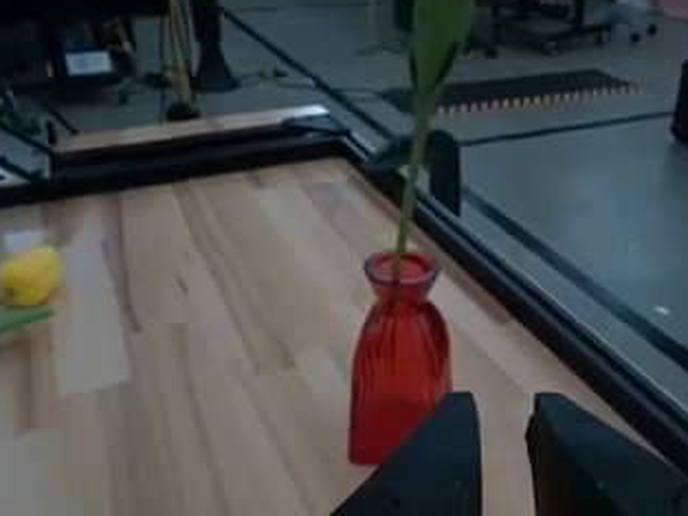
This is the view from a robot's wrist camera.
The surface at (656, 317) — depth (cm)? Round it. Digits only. 192
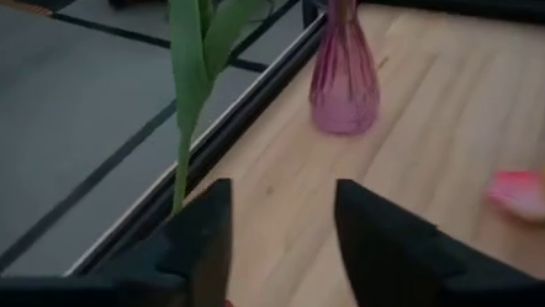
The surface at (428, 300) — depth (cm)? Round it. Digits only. 6
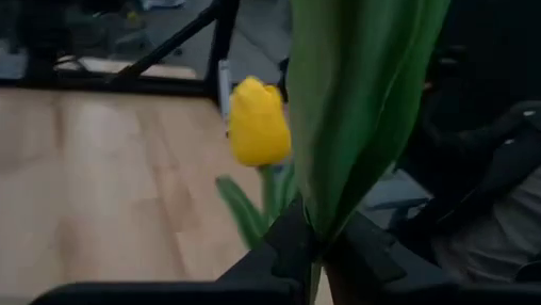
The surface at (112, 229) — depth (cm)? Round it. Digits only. 48
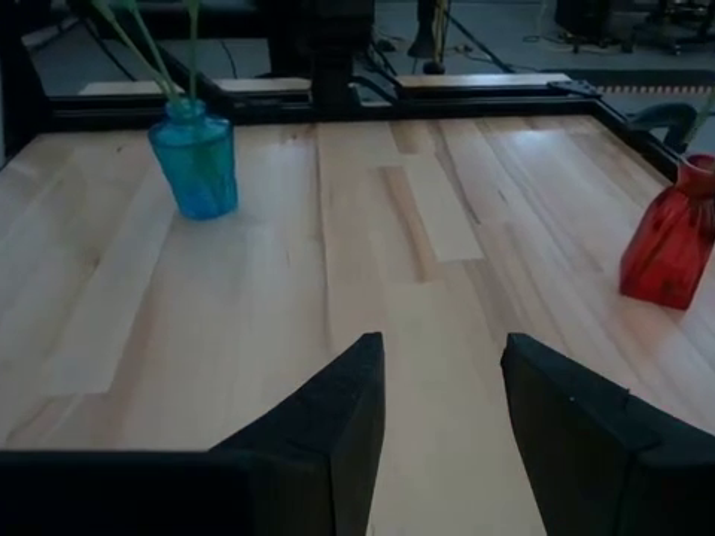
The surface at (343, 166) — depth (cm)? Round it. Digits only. 54
